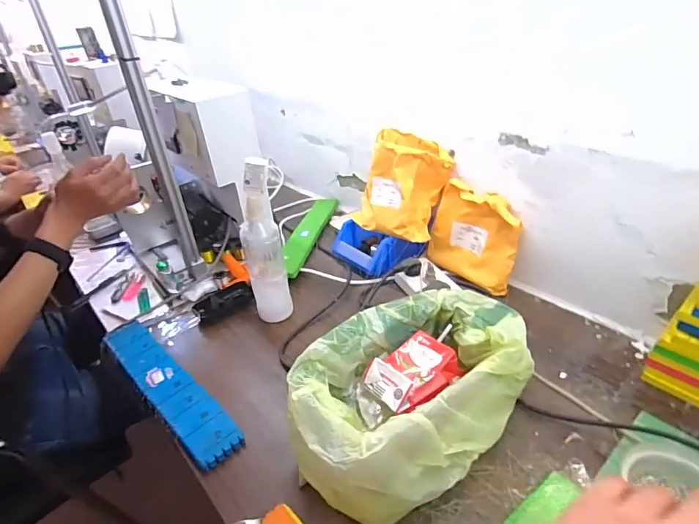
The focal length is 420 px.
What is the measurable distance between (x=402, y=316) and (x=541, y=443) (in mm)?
223

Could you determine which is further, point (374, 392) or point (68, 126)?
point (68, 126)

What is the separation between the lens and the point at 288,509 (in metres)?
0.448

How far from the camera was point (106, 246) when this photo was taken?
1.003m

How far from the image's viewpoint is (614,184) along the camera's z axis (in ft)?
1.931

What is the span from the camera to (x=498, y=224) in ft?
2.343

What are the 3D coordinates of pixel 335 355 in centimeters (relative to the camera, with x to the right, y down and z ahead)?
(-1.7, 11.2, 50.5)

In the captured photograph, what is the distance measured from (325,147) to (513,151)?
489 mm

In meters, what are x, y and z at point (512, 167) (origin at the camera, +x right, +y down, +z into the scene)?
(0.265, -0.154, 0.685)

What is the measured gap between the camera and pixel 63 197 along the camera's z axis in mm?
668

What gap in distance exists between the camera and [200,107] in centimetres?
69.8

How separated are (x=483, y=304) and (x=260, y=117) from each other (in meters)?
0.864

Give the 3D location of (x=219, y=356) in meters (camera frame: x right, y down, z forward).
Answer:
(-0.207, 0.151, 0.671)

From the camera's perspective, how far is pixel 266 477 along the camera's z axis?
50.2 centimetres

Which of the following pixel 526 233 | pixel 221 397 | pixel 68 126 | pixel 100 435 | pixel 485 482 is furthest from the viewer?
pixel 68 126

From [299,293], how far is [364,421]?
1.097 ft

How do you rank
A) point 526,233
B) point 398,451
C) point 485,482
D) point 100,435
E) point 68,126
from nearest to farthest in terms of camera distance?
1. point 398,451
2. point 485,482
3. point 526,233
4. point 100,435
5. point 68,126

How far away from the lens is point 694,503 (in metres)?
0.264

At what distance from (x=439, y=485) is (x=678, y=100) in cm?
52.1

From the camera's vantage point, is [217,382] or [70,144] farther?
[70,144]

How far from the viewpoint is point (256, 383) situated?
2.002ft

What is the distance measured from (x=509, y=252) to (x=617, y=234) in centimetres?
15.8

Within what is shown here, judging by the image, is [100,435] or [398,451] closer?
[398,451]
